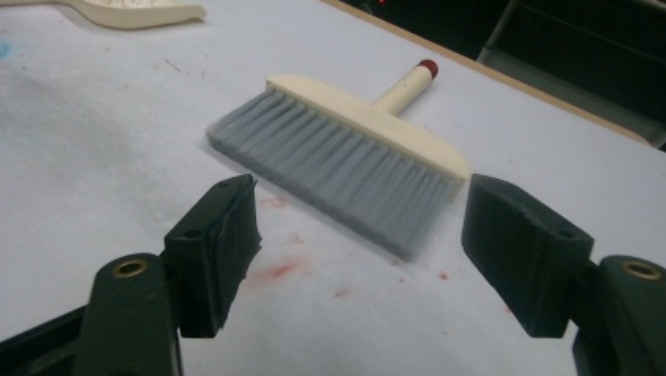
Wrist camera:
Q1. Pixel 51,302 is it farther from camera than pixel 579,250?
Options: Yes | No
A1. Yes

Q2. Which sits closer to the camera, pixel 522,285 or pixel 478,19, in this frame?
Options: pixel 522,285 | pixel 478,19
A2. pixel 522,285

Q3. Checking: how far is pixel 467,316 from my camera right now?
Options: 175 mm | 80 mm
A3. 175 mm

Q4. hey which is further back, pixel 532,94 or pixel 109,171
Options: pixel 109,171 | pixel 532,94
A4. pixel 532,94

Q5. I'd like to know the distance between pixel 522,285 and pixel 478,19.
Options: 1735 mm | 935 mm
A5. 1735 mm

